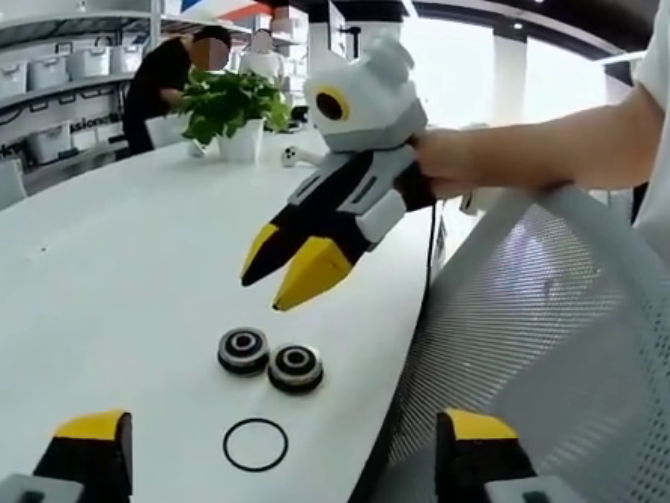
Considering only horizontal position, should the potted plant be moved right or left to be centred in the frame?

right

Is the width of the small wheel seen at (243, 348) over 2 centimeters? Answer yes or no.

yes

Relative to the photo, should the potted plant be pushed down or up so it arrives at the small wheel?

down

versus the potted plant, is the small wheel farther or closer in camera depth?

closer

